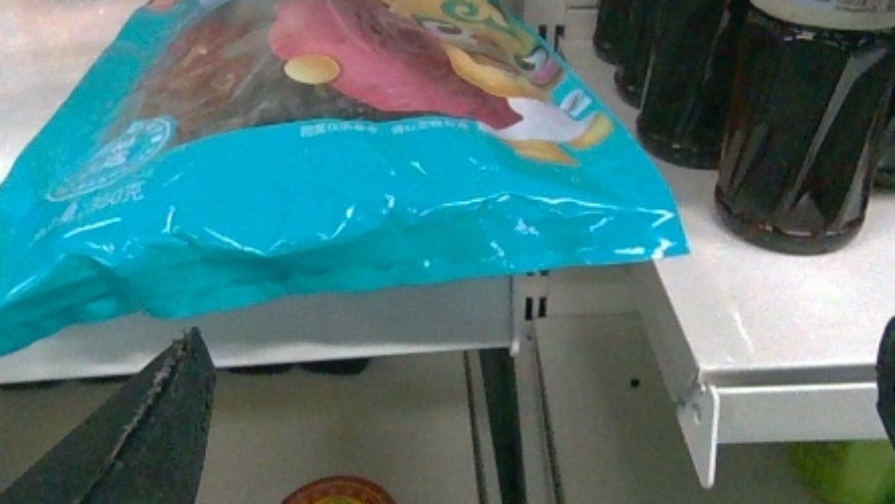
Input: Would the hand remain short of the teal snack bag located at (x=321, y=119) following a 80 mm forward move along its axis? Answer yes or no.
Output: yes
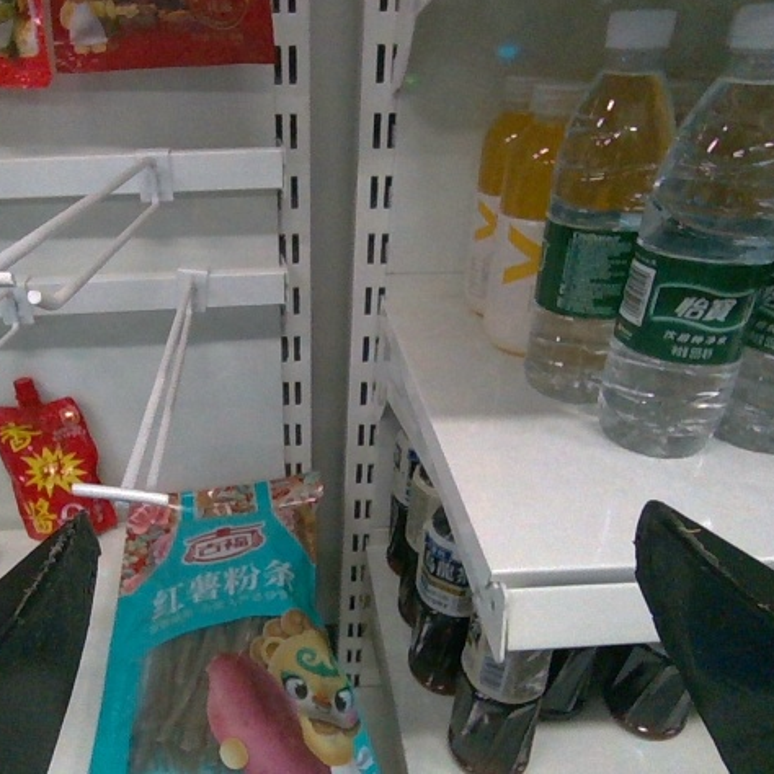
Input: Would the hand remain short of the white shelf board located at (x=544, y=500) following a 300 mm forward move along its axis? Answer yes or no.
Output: no
